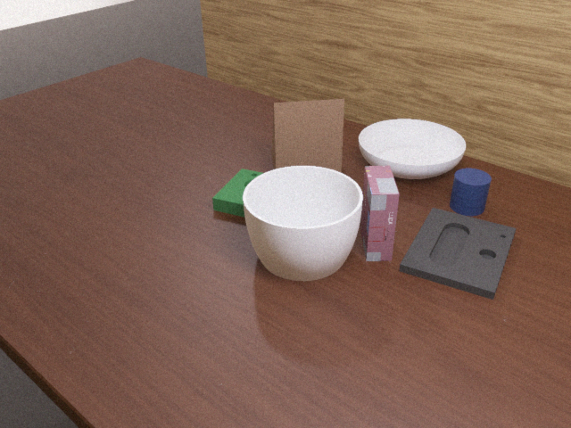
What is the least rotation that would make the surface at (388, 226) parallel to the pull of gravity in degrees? 0
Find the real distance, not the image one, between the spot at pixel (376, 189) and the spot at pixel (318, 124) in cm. 19
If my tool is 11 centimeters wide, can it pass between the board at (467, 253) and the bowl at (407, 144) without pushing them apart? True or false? False
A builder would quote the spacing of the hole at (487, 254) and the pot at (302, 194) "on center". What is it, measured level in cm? 21
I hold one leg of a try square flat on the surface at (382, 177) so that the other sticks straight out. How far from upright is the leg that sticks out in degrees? 0
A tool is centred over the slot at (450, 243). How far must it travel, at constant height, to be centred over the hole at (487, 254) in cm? 4
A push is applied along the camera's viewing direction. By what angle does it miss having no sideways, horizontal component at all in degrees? 56
